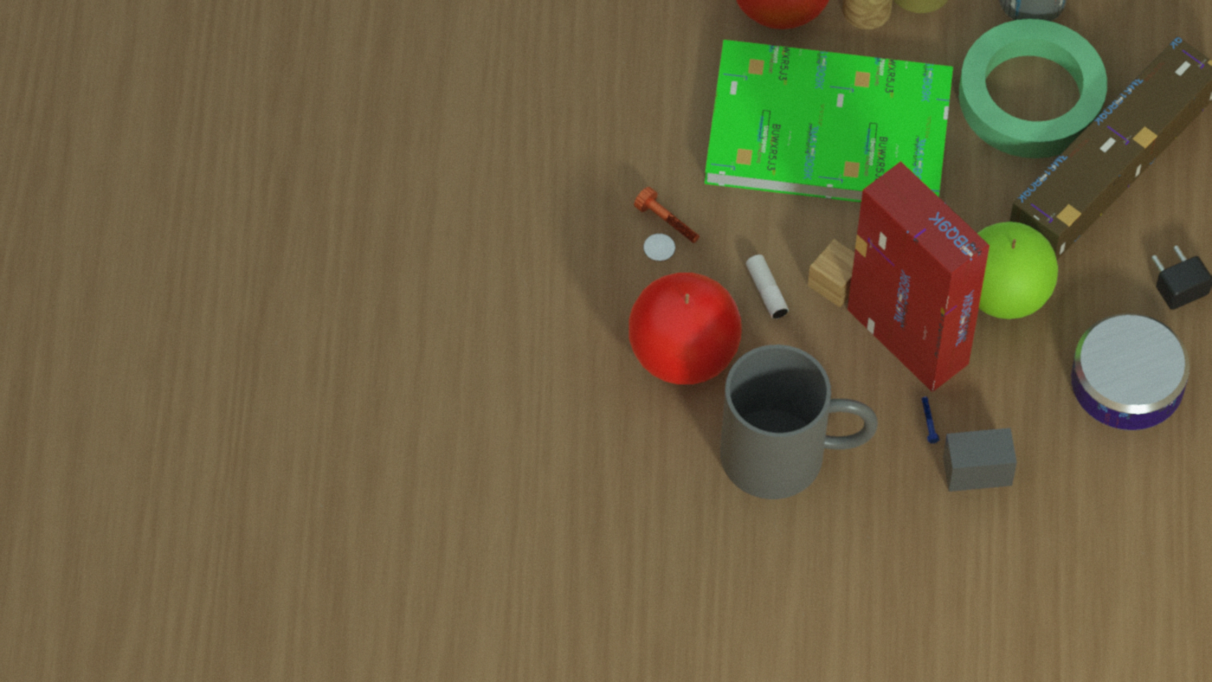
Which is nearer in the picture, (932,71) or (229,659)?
(229,659)

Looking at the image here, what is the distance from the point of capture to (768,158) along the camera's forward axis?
3.550 metres

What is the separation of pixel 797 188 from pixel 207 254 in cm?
45.0

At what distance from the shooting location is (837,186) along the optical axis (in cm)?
353.9

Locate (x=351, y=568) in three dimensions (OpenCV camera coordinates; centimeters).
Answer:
(-18.5, 16.5, 339.0)

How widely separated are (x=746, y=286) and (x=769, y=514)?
194 mm

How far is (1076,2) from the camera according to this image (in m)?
3.647

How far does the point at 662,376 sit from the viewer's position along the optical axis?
343.4 centimetres

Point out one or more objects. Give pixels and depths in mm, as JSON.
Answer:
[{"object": "block", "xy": [833, 273], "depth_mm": 3486}]

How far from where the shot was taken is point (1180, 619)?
3.382 metres

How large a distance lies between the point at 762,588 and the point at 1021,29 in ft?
1.693

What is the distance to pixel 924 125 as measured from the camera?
356.7 cm

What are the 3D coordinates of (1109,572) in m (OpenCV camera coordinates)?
(0.367, 0.169, 3.400)

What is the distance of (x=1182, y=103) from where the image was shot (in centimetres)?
355.2

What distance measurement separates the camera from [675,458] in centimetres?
344.0

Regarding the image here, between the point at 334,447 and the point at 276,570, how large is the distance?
0.110 m

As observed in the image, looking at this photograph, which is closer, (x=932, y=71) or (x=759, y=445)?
(x=759, y=445)
